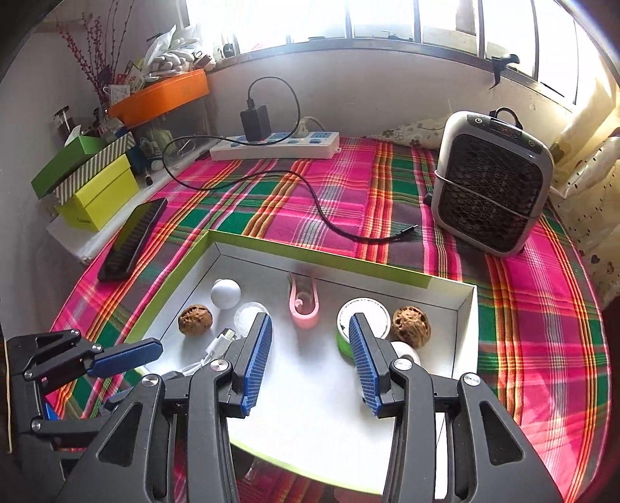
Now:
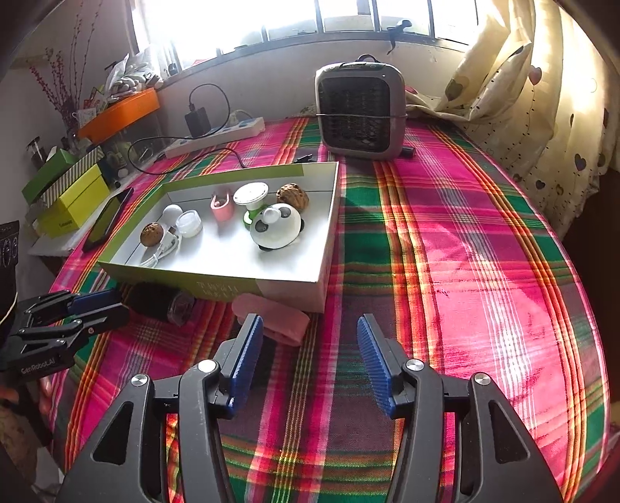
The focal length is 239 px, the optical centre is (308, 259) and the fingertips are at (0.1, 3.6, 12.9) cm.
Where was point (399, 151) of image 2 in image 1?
[518, 250]
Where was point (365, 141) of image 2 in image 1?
[491, 234]
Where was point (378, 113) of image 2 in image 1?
[518, 208]
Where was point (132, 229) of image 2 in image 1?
[167, 298]
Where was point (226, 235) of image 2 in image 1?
[312, 358]
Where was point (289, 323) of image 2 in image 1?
out of view
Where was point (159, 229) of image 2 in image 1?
[208, 320]
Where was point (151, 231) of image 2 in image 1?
[196, 324]
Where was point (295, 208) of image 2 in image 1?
[417, 351]
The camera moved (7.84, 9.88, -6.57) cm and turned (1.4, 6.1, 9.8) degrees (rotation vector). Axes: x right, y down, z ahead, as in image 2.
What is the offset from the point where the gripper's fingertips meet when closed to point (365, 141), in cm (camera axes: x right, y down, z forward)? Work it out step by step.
Match in image 1: (491, 234)
Lens distortion: too large to triangulate
Estimated depth ≈ 26.6 cm
Right of the camera ≈ 7.2 cm
Down from the camera ≈ -14.8 cm
Offset = (right, down, depth) - fingertips = (7.2, -14.8, 26.6) - (0.1, 3.6, 12.9) = (7.1, -18.4, 13.7) cm
If I closed now, would that point be between the fingertips? no
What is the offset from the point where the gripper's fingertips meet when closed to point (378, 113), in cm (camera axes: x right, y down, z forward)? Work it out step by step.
Match in image 1: (518, 208)
Lens distortion: too large to triangulate
Estimated depth ≈ 23.2 cm
Right of the camera ≈ 8.1 cm
Down from the camera ≈ -17.1 cm
Offset = (right, down, depth) - fingertips = (8.1, -17.1, 23.2) - (0.1, 3.6, 12.9) = (8.0, -20.7, 10.3) cm
If I closed now, would that point be between the fingertips? no
